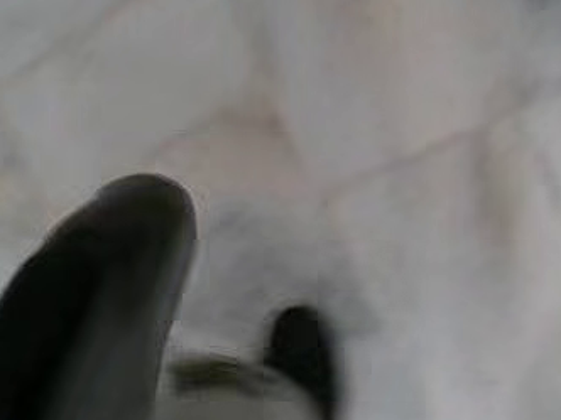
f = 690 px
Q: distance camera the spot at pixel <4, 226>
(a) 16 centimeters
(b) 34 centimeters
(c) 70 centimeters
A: (c) 70 centimeters
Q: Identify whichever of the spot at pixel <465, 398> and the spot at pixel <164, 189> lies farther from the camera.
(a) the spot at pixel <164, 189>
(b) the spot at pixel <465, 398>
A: (b) the spot at pixel <465, 398>
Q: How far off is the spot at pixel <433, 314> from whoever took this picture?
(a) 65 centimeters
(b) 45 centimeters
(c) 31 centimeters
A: (a) 65 centimeters
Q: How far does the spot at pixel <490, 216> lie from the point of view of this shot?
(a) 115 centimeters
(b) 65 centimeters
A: (b) 65 centimeters
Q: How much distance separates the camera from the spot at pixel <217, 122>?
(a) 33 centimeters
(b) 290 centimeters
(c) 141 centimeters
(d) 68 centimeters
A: (d) 68 centimeters
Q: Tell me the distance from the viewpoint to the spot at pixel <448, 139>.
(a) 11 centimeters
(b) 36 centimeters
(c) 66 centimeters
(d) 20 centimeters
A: (c) 66 centimeters
